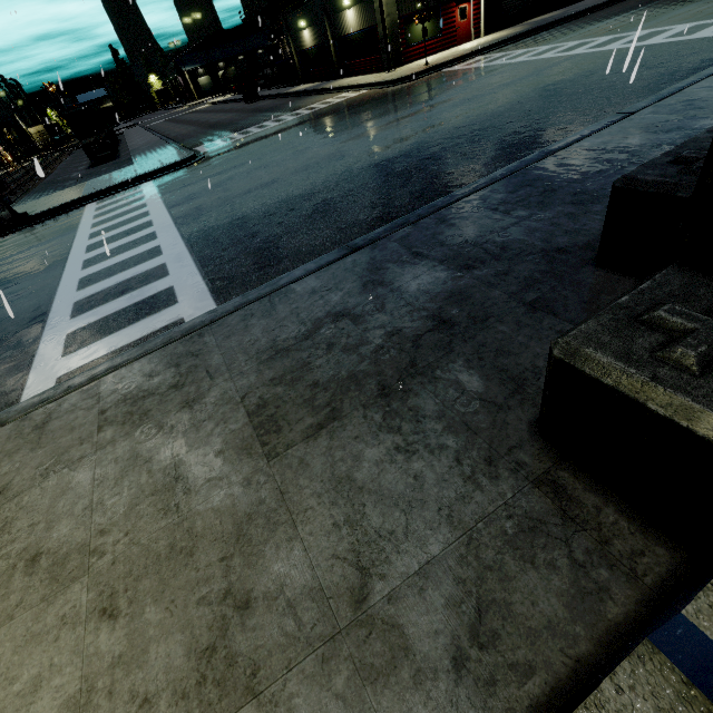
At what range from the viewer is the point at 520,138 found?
25.9 feet

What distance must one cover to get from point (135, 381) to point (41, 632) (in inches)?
93.3

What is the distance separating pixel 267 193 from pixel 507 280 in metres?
7.92

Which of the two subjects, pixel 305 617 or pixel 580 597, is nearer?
pixel 580 597

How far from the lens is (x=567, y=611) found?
172cm

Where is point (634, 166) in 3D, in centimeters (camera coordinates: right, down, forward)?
(389, -266, 498)

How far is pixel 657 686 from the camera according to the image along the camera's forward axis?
902 millimetres

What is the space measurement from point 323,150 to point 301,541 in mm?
12453

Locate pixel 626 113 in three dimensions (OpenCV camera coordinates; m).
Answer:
(5.01, -4.51, 6.61)

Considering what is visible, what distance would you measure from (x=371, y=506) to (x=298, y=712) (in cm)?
102

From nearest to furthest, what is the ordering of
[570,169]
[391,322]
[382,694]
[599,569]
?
[382,694]
[599,569]
[391,322]
[570,169]

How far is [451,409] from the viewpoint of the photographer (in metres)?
2.73

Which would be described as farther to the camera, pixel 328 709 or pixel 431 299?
pixel 431 299

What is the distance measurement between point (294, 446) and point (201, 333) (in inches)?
94.9

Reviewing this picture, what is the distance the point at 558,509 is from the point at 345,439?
4.77 ft

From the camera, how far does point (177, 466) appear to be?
297cm

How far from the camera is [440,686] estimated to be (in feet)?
5.35

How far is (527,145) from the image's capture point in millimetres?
7461

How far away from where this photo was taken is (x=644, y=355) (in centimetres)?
168

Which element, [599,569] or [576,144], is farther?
[576,144]

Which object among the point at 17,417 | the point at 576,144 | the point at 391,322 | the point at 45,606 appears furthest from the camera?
the point at 576,144

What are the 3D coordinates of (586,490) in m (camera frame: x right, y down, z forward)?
(1.35, 0.79, 2.09)

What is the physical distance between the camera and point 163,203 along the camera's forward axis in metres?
11.8
